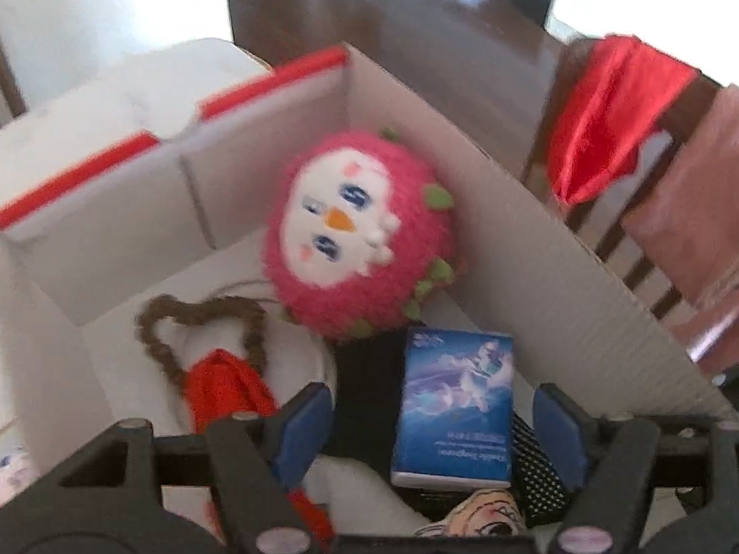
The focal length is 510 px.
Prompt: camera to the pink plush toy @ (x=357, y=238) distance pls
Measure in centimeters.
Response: Approximately 21.5 cm

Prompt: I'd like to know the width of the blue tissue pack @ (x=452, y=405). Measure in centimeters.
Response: Approximately 5.1 cm

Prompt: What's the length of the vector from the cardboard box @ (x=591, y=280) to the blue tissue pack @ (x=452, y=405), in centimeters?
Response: Approximately 8.3 cm

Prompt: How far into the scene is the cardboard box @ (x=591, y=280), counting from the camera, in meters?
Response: Approximately 0.198 m

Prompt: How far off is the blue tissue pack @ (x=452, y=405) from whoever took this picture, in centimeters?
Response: Approximately 22.6 cm

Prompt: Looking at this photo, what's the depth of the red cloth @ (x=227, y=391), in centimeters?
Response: Approximately 20.7 cm

